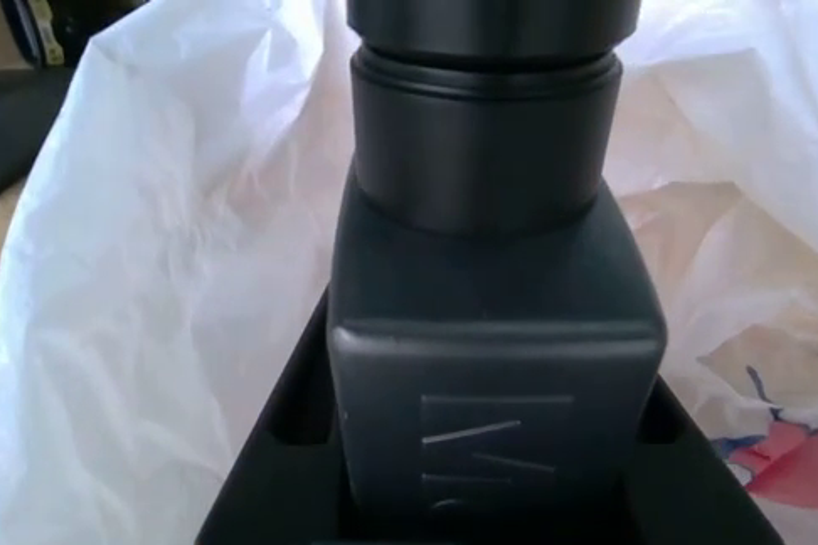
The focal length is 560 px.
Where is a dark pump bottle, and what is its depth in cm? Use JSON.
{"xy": [499, 328], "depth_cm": 5.7}
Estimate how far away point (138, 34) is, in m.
0.116
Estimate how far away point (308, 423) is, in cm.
8.7
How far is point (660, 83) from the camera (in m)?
0.144
